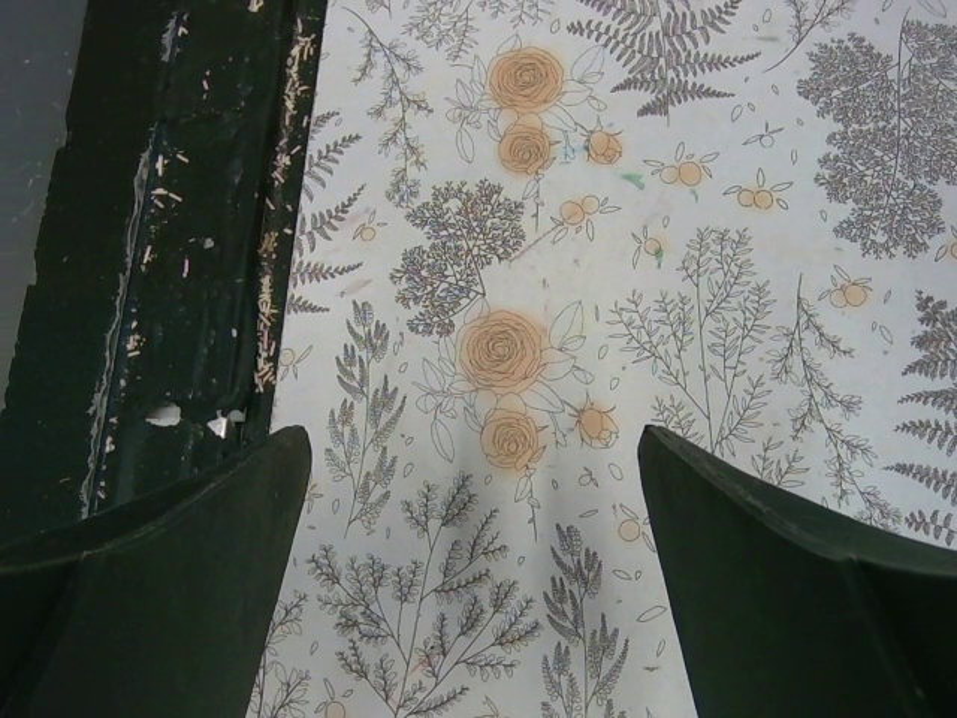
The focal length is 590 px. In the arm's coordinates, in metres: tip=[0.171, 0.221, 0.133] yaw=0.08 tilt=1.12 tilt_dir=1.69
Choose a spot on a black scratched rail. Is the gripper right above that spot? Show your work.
Black scratched rail: pixel (165, 225)
Going straight down, the gripper lands at: (495, 473)
Gap right in the image ≈ -0.177 m
Gap up in the image ≈ 0.131 m
Image right, in the arm's axes = (cos(yaw), sin(yaw)) = (cos(0.08), sin(0.08)) = (0.997, 0.080)
Image up, in the arm's axes = (-sin(yaw), cos(yaw)) = (-0.080, 0.997)
Move = gap right × image right + gap up × image up = -0.177 × (0.997, 0.080) + 0.131 × (-0.080, 0.997) = (-0.187, 0.116) m
New position = tip + move = (0.171, 0.221) + (-0.187, 0.116) = (-0.016, 0.337) m
Distance to move = √((-0.187)² + 0.116²) = 0.220 m
Lined up (within 0.02 m)? 0.220 ≥ 0.02, so no
